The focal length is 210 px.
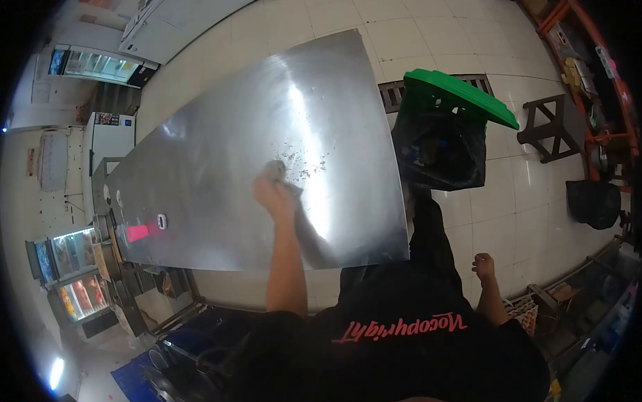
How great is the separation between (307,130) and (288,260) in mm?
332

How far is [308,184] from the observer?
0.553m

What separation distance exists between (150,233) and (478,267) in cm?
143.1

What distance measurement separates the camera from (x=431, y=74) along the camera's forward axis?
1.473 ft

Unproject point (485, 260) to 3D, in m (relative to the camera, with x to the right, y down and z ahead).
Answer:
(0.534, 0.192, 0.519)

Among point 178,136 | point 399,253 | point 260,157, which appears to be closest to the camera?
point 399,253

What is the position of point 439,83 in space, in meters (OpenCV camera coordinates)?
(0.309, -0.308, 0.430)

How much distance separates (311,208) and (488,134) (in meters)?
1.414

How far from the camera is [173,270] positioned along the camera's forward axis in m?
1.772

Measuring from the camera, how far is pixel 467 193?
1.161 m

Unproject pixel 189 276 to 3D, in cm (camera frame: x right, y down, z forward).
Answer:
(-141.4, 80.6, 186.0)

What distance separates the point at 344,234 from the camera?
54.0 centimetres

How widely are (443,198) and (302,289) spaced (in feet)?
4.095

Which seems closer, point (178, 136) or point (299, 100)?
point (299, 100)

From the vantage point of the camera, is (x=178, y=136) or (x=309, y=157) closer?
(x=309, y=157)

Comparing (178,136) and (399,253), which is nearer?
(399,253)

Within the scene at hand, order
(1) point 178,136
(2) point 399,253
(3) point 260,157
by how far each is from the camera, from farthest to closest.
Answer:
(1) point 178,136
(3) point 260,157
(2) point 399,253

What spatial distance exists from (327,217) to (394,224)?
0.172 meters

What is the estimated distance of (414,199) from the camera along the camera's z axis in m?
1.177

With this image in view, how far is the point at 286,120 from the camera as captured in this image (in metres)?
0.561

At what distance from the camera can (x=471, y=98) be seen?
1.318 ft

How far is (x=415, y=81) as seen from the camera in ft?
2.297

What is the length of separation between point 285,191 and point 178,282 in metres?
2.022
